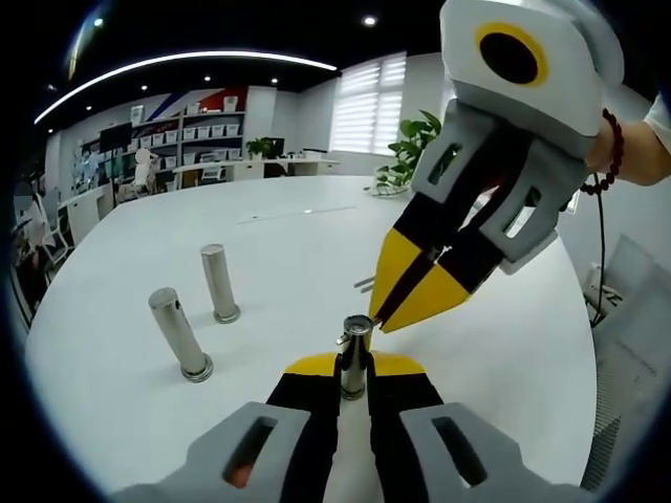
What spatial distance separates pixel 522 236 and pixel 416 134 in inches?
33.52

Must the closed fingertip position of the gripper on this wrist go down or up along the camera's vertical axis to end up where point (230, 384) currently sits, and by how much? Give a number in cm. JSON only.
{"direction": "down", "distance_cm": 2.6}

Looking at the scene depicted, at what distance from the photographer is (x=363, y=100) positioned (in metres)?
3.147

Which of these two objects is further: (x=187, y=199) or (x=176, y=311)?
(x=187, y=199)

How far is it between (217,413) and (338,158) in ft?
13.943

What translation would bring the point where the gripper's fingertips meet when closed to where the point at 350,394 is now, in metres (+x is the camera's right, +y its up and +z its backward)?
(-0.003, -0.028, -0.004)

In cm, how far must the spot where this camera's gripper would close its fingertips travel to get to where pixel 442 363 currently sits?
8.0

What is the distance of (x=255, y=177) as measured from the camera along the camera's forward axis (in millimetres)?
2567

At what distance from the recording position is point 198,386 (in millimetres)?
103

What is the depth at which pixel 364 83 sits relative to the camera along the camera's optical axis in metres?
3.026

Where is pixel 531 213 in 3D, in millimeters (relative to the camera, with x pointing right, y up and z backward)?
(77, 18, -71)

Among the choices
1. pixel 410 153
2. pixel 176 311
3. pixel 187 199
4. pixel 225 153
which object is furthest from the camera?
pixel 225 153

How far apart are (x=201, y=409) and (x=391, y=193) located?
2.565 feet

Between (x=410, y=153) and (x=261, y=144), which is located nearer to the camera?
(x=410, y=153)

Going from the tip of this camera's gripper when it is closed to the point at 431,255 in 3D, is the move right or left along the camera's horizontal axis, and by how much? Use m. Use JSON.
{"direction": "right", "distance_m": 0.034}

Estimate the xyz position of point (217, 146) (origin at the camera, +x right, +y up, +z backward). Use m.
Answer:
(-2.911, 2.403, -3.787)

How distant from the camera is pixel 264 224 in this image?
38.1 centimetres

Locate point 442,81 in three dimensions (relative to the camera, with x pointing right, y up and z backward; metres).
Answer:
(1.162, 2.203, -1.970)

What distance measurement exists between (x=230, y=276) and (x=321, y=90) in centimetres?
527.4

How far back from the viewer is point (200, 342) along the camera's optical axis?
0.447ft

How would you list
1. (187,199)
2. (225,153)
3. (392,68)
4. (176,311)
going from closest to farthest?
(176,311), (187,199), (392,68), (225,153)

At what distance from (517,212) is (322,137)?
4.872 meters

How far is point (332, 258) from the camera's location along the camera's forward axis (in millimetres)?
290

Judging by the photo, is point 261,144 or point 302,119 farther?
point 302,119

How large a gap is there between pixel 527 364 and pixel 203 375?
0.265m

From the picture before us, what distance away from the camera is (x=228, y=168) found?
9.329 ft

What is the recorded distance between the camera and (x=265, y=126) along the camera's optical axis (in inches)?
170.80
